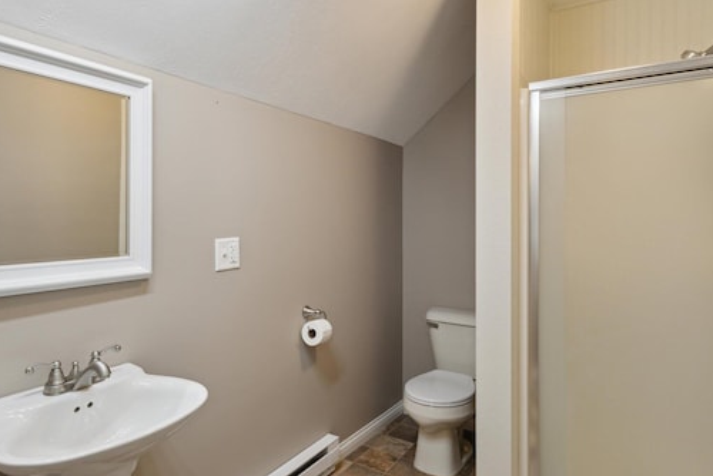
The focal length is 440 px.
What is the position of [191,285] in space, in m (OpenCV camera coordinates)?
(-0.61, 0.18, 1.61)

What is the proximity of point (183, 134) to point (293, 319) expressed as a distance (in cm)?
100

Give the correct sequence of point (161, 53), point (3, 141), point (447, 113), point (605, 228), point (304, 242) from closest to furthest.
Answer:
point (3, 141)
point (161, 53)
point (605, 228)
point (304, 242)
point (447, 113)

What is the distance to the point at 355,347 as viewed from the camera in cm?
260

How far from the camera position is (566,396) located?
1785 mm

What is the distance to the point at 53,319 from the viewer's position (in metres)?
1.21

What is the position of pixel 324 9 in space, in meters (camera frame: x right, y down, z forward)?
(-0.13, -0.90, 1.72)

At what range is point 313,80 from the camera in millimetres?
1982

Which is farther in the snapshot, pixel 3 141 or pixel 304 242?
pixel 304 242

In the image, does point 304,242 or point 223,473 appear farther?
point 304,242

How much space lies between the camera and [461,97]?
2.83 m

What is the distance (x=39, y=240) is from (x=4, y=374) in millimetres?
357

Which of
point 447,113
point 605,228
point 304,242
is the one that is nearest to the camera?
point 605,228

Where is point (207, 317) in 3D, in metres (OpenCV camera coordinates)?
(-0.57, 0.30, 1.68)

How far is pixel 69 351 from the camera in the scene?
1.25 m

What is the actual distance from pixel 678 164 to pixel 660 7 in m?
1.16

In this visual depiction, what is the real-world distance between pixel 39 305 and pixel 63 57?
0.69 meters

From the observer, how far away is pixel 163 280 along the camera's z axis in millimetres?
1512

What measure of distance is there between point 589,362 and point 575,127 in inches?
35.6

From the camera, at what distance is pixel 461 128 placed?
2.83 m

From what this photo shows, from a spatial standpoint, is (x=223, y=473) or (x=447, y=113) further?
(x=447, y=113)

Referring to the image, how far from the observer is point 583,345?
175cm

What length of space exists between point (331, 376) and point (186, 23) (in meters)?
1.80
